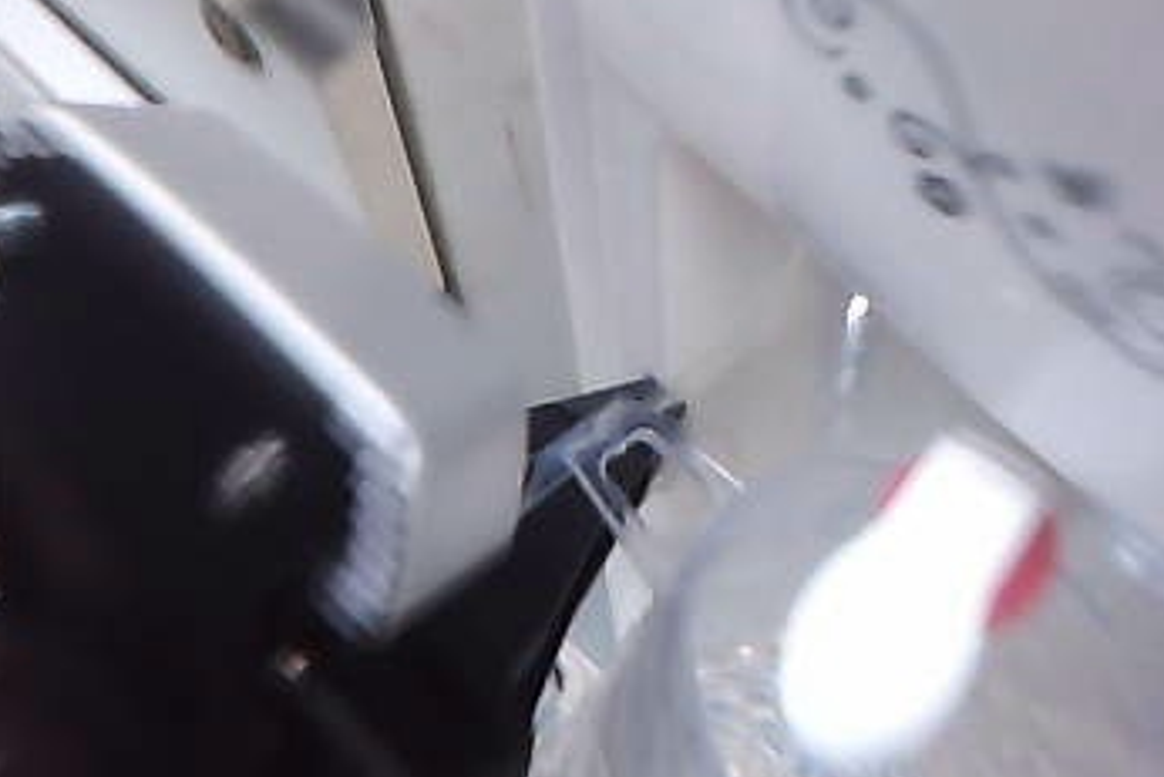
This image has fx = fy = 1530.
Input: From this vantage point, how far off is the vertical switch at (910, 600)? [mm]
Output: 185 millimeters
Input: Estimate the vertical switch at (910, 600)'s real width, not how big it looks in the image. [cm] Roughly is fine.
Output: 2 centimeters
